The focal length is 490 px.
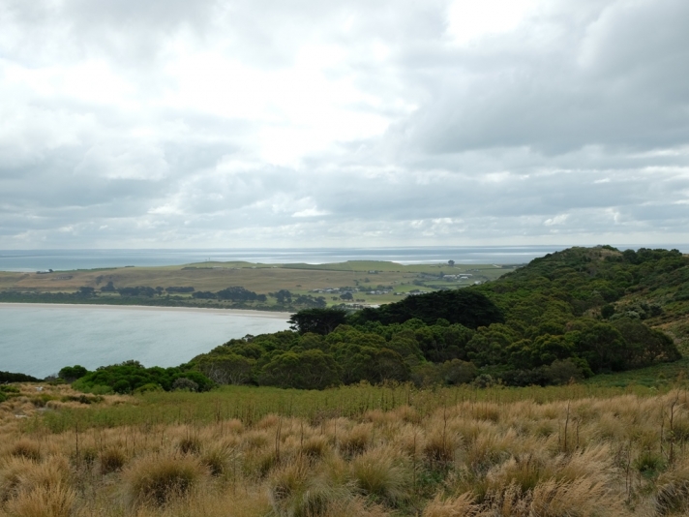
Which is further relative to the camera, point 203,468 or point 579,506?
point 203,468

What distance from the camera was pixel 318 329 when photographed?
4886cm

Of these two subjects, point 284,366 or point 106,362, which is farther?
point 106,362

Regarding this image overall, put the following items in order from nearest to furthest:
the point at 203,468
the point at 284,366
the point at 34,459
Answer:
the point at 203,468 → the point at 34,459 → the point at 284,366

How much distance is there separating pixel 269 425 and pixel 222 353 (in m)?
29.5

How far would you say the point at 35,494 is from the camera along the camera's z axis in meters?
4.33

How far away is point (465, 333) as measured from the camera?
3664 centimetres

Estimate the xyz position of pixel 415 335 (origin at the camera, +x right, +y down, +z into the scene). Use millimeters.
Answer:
(5395, 5855, 37361)

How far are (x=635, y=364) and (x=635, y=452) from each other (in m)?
24.2

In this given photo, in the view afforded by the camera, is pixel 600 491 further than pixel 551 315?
No

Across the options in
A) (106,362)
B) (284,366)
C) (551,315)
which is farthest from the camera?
(106,362)

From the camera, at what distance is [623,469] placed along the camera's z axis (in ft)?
16.7

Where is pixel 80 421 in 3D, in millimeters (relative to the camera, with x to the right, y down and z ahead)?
(-5320, 3297, 10001)

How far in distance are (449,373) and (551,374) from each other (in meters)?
5.13

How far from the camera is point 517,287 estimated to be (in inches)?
2309

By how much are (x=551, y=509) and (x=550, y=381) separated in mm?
22594

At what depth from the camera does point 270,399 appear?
1215 centimetres

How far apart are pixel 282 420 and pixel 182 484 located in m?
2.82

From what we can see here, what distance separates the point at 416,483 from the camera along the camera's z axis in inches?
200

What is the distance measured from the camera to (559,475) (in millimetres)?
4285

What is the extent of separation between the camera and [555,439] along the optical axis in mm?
5706

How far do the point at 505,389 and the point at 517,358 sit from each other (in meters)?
16.0

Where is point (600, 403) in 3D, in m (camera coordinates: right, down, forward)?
(4.19, 2.38, 8.05)
